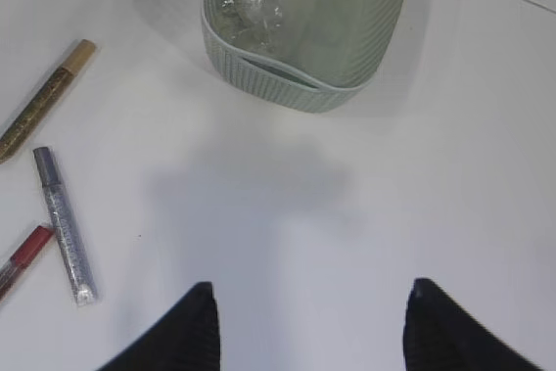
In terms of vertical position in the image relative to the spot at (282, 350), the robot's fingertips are further up.
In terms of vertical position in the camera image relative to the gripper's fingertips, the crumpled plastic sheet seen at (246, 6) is further up.
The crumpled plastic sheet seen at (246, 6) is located 364 mm from the end effector's fingertips.
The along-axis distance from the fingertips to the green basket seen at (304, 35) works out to 389 mm.
